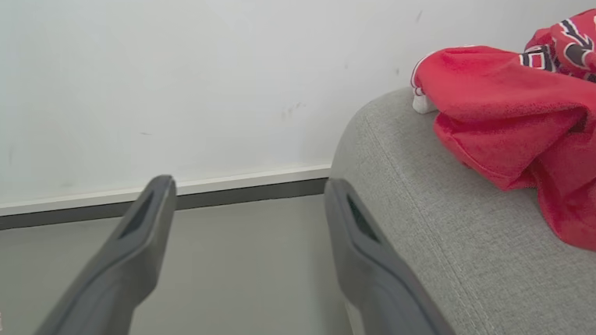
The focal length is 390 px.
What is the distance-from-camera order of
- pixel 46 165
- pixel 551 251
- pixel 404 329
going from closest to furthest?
1. pixel 404 329
2. pixel 551 251
3. pixel 46 165

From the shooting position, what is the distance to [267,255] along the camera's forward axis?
0.711m

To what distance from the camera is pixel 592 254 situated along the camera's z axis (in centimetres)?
22.8

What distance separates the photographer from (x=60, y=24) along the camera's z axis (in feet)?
1.914

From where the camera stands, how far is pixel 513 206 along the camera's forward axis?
270mm

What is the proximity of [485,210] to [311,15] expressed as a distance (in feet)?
1.517

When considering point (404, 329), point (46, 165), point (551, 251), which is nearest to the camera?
point (404, 329)

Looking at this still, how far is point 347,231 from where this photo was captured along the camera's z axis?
0.299 feet

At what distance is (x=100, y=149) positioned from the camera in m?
0.725

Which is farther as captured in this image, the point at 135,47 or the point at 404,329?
the point at 135,47

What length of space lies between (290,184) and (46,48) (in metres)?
0.522

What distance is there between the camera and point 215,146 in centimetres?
75.0

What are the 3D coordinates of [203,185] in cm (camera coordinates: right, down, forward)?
(-19.7, 3.6, 78.4)

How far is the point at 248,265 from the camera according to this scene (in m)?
0.694

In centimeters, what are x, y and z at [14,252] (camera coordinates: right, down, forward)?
(-60.4, 18.4, 74.5)

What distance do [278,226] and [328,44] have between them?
35.9 cm

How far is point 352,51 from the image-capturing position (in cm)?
67.1

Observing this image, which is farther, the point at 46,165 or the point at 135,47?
the point at 46,165

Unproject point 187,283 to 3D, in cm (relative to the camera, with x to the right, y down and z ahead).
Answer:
(-19.8, 20.8, 66.7)

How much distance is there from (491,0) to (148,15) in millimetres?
562

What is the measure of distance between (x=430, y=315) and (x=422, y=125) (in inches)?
12.83

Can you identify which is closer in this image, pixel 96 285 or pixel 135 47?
pixel 96 285

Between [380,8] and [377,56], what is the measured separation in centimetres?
8.0
